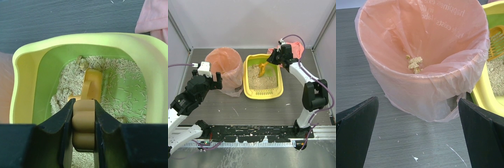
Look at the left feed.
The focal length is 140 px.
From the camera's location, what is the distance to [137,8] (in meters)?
0.283

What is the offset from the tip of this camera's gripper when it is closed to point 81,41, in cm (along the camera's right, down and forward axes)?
(-0.3, -7.4, 2.7)

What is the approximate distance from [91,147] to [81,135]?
0.037 feet

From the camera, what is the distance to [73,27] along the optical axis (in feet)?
1.190

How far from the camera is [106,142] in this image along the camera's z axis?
5.6cm

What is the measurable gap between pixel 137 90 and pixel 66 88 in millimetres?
166

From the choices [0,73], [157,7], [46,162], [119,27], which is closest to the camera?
[46,162]

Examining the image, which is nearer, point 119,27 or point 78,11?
point 119,27

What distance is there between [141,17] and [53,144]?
296 millimetres

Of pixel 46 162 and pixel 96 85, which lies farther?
pixel 96 85

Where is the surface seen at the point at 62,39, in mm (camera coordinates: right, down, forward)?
(-29, -61, 189)

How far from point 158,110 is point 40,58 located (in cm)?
24.5

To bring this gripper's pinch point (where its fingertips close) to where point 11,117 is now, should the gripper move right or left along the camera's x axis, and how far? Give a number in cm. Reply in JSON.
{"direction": "left", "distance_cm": 12.9}

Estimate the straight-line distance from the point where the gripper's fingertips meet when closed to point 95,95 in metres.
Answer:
0.091

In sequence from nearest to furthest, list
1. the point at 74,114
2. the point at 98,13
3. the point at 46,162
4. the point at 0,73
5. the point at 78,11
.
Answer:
the point at 46,162 < the point at 74,114 < the point at 0,73 < the point at 98,13 < the point at 78,11

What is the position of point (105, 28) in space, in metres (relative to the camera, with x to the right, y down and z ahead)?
(0.050, -0.128, 0.317)

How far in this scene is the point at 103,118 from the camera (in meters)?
0.090

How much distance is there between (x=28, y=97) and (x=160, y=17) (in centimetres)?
28.9

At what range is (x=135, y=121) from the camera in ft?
0.857

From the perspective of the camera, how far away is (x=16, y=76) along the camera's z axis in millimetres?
243

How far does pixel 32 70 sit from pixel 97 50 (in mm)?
140

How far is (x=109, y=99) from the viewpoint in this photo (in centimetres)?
28.9

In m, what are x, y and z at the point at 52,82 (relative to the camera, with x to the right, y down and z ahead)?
(-0.079, -0.003, 0.342)

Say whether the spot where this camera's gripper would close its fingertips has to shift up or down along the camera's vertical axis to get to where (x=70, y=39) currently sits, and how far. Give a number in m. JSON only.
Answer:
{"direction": "up", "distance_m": 0.079}

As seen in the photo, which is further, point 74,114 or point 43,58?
point 43,58

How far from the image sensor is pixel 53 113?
34.6 cm

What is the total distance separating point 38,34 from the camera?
1.408ft
